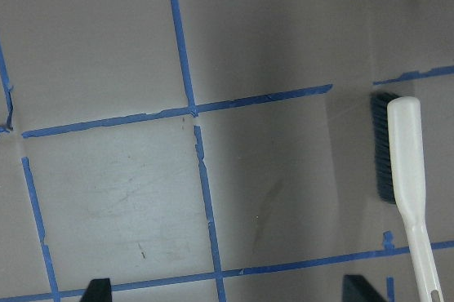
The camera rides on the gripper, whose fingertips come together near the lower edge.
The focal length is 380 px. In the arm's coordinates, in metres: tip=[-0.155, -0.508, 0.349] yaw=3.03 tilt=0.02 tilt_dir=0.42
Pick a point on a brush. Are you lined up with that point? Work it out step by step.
Brush: pixel (397, 115)
Spot straight below the gripper: (211, 161)
Offset right in the picture ≈ 0.219 m
Offset up in the picture ≈ 0.060 m
Picture right, in the arm's axes = (cos(yaw), sin(yaw)) = (cos(3.03), sin(3.03)) = (-0.994, 0.111)
Picture up, in the arm's axes = (-sin(yaw), cos(yaw)) = (-0.111, -0.994)
Move = offset right × picture right + offset up × picture up = 0.219 × (-0.994, 0.111) + 0.060 × (-0.111, -0.994) = (-0.224, -0.035) m
Target = tip + move = (-0.155, -0.508) + (-0.224, -0.035) = (-0.379, -0.543) m
Length of the move = √((-0.224)² + (-0.035)²) = 0.227 m
Lined up (within 0.02 m)? 0.227 ≥ 0.02, so no
